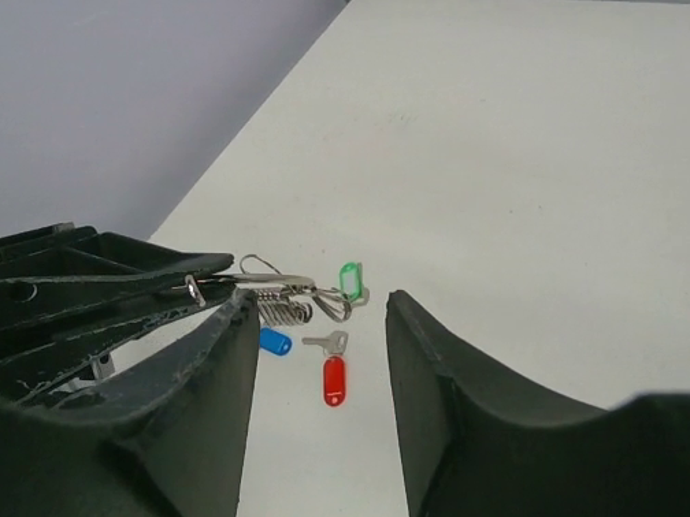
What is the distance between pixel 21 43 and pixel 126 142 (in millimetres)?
184

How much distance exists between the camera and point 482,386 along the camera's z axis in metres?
0.084

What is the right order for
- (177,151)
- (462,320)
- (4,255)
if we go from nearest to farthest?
(4,255) → (462,320) → (177,151)

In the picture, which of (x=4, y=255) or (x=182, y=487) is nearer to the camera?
(x=182, y=487)

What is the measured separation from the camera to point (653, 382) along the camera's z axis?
0.403 m

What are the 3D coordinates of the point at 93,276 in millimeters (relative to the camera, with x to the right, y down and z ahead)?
(-99, 7, 206)

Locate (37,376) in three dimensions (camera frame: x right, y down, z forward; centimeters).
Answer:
(-11.6, 4.5, 19.8)

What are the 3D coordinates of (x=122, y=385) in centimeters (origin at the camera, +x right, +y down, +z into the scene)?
(-3.4, 1.9, 8.1)

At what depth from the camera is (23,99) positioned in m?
0.647

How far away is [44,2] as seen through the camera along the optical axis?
0.623 metres

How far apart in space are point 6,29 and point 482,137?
1.888ft

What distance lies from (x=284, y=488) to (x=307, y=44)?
0.728 m

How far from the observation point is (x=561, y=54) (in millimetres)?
610

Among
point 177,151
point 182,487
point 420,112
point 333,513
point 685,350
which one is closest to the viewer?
point 182,487

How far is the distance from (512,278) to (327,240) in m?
0.218

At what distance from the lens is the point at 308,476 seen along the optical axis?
0.482m

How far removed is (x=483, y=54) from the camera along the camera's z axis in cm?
66.8

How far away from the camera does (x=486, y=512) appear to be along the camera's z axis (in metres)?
0.064

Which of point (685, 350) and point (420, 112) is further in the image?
point (420, 112)

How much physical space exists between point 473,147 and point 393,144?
10.2cm

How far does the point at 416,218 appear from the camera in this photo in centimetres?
58.0

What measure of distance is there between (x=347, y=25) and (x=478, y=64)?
27.9 centimetres

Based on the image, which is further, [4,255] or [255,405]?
[255,405]
